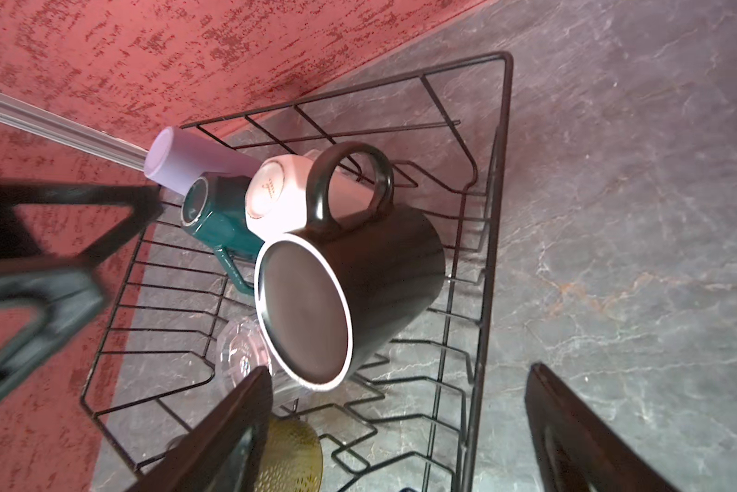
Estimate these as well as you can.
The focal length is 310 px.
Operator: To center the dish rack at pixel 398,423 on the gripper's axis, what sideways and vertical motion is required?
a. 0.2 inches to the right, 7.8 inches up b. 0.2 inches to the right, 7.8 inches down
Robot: b.
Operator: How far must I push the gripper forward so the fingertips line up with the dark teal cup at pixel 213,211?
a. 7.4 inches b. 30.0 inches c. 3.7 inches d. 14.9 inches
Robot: a.
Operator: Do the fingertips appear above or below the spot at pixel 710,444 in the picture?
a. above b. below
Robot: a.
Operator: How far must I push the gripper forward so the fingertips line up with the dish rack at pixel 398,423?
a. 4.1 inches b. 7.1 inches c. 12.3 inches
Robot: a.
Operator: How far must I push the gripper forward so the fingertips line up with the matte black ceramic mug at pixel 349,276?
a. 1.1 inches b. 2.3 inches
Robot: b.
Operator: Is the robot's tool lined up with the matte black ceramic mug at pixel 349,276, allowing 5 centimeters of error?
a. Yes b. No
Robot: a.
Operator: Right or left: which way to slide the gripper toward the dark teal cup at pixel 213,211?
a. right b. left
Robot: b.
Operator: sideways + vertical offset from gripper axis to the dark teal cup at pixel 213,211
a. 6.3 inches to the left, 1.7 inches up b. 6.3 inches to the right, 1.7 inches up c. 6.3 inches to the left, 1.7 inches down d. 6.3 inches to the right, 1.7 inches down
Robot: c.
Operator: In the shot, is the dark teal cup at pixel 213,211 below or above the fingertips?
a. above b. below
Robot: a.
